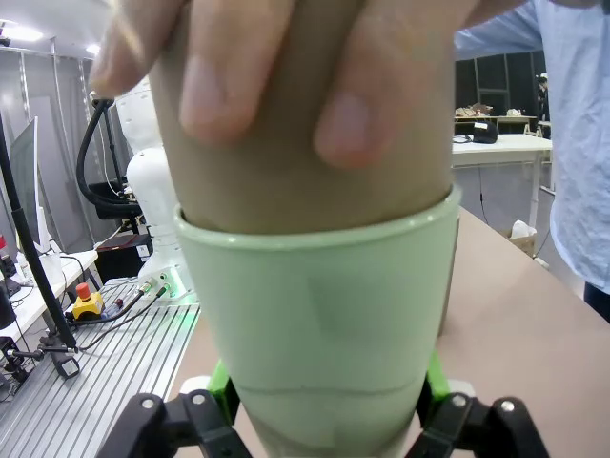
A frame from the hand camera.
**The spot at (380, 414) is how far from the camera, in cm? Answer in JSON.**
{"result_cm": 8.8}

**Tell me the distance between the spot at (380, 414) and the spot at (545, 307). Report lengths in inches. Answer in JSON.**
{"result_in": 18.2}

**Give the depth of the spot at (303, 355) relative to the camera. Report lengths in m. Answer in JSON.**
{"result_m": 0.081}

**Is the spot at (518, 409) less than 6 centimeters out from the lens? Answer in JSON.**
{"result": false}

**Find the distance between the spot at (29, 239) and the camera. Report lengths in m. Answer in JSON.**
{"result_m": 0.458}

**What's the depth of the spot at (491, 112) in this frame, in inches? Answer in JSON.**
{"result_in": 230.1}

